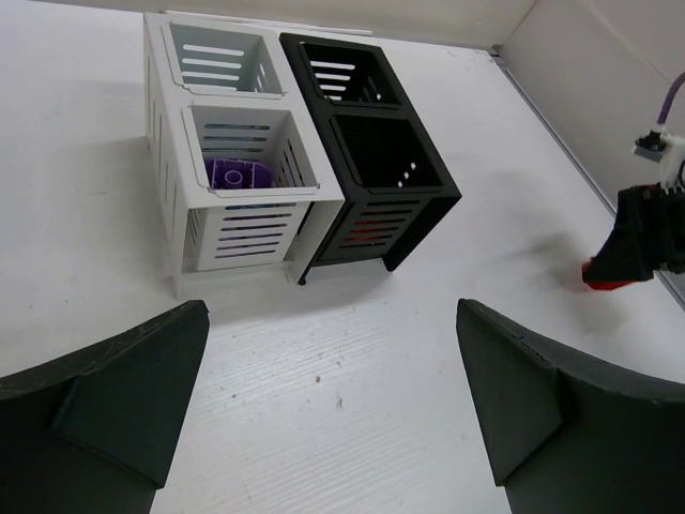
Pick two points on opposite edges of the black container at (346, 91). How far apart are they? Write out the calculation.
Real span ~ 22.3 cm
Edges: (361, 45), (390, 270)
Span in the image = sqrt((390 - 361)**2 + (270 - 45)**2) = 227 px
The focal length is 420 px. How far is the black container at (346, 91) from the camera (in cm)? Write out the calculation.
Distance from the camera = focal length * real span / span in the image = 420 * 22.3 / 227 = 41.3 cm
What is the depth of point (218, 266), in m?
0.344
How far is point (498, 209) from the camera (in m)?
0.564
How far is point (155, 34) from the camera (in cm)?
31.1
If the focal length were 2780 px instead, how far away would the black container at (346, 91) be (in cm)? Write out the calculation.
Distance from the camera = focal length * real span / span in the image = 2780 * 22.3 / 227 = 273.1 cm
